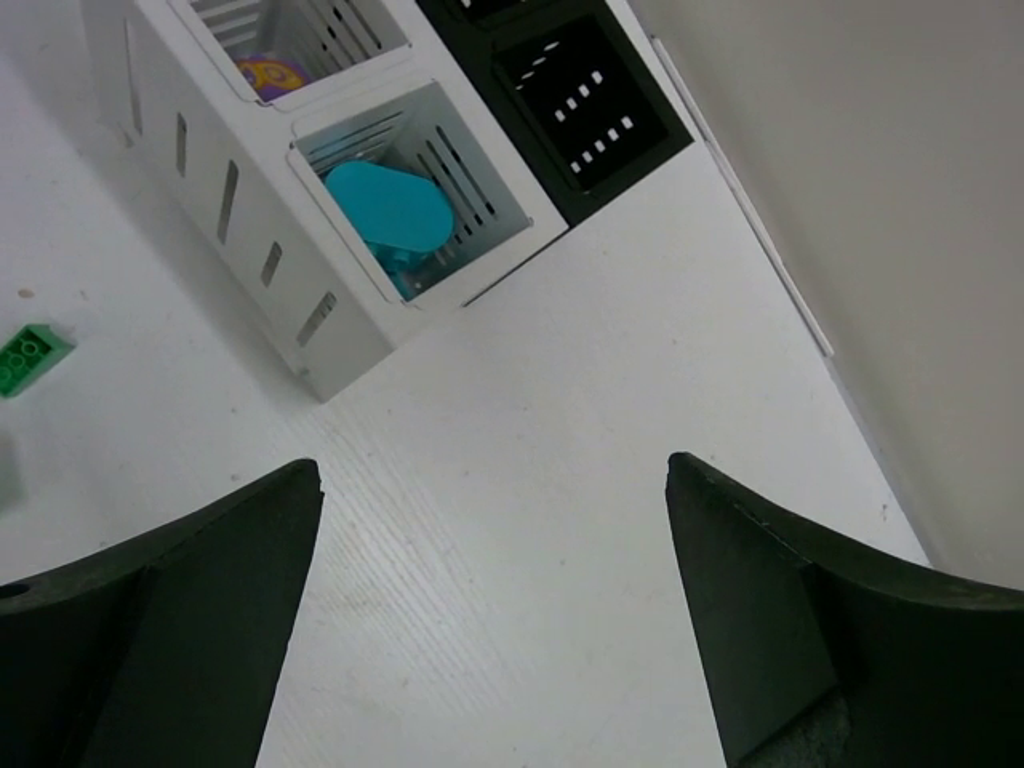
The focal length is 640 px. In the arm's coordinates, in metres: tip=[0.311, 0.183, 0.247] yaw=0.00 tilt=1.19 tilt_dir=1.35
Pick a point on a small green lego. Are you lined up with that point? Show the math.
Small green lego: at (37, 348)
Spot straight below the gripper: (307, 519)
Offset right in the image ~ -0.129 m
Offset up in the image ~ 0.072 m
Image right, in the arm's axes = (cos(yaw), sin(yaw)) = (cos(0.00), sin(0.00)) = (1.000, 0.000)
Image up, in the arm's axes = (-sin(yaw), cos(yaw)) = (0.000, 1.000)
Move = offset right * image right + offset up * image up = -0.129 * (1.000, 0.000) + 0.072 * (0.000, 1.000) = (-0.129, 0.072) m
New position = tip + move = (0.311, 0.183) + (-0.129, 0.072) = (0.182, 0.255) m
Distance to move = sqrt((-0.129)**2 + 0.072**2) = 0.148 m
Lined up (within 0.02 m)? 0.148 >= 0.02, so no
